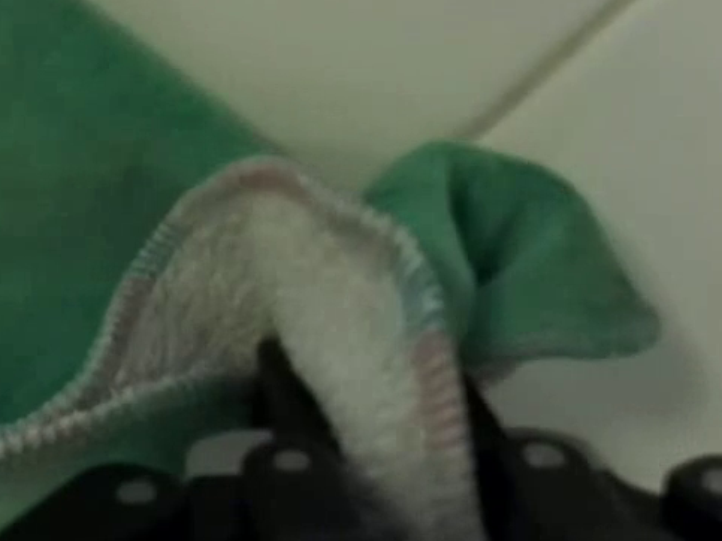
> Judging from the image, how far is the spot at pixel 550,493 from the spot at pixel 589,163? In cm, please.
Approximately 7.6 cm.
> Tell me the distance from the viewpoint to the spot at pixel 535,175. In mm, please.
Roughly 171 mm from the viewpoint.
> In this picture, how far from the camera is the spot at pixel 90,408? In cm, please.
15.8 cm, roughly.
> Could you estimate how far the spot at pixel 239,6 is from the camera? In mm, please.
169 mm or so.
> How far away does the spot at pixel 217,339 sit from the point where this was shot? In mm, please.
158 mm or so.
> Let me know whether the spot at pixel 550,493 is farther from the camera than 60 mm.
Yes.
